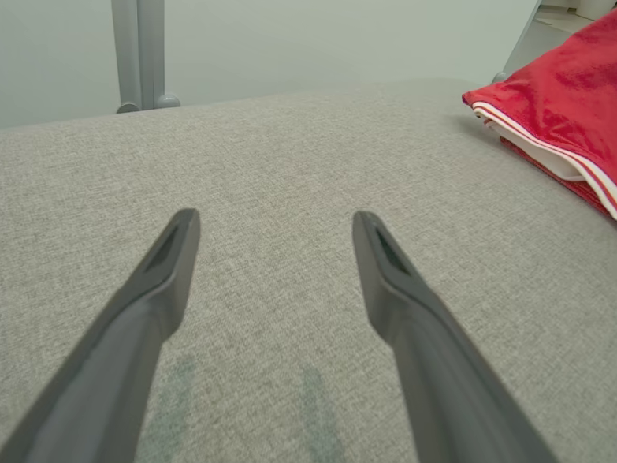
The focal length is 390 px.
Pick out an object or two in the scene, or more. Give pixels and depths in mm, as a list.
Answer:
- grey post (129,18): 478 mm

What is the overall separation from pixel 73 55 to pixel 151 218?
0.43 meters

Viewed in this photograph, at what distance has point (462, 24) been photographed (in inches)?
35.77

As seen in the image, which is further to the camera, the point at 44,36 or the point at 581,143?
the point at 44,36

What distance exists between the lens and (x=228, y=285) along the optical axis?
0.544ft

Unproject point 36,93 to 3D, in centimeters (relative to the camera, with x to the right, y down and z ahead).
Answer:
(-36.5, -18.5, 45.8)

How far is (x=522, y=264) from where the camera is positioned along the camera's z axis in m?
0.23

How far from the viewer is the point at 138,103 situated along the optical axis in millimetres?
561

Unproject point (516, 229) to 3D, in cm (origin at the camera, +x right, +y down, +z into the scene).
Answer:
(12.7, -0.2, 25.1)

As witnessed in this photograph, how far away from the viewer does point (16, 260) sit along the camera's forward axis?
15.0 cm

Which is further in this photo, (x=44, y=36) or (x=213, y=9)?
(x=213, y=9)

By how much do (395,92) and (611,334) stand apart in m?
0.31

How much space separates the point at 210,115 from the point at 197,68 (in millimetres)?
344

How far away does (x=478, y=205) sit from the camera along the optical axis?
0.26m

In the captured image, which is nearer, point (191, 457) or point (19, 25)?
point (191, 457)

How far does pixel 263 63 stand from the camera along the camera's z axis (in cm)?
65.7

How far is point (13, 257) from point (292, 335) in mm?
124

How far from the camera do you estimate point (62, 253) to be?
6.21 inches
